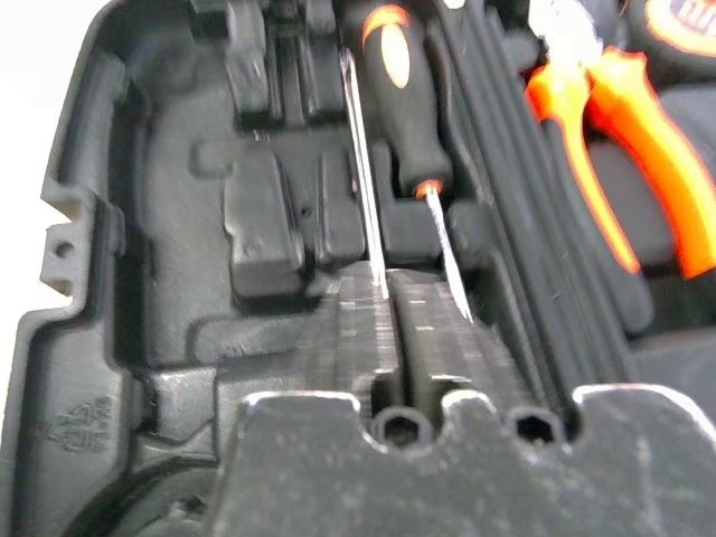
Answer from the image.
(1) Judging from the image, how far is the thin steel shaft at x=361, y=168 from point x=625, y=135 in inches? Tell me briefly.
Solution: About 3.8 inches.
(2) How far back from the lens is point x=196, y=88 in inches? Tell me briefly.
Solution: Close to 7.1 inches.
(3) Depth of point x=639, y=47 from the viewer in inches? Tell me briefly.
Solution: Approximately 6.8 inches.
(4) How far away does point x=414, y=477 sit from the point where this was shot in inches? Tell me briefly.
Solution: Estimated at 1.8 inches.
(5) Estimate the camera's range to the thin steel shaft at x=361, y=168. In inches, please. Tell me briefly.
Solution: About 5.9 inches.
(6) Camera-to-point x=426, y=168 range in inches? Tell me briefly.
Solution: Approximately 5.8 inches.
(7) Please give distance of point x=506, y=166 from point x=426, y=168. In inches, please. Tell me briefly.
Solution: 1.0 inches
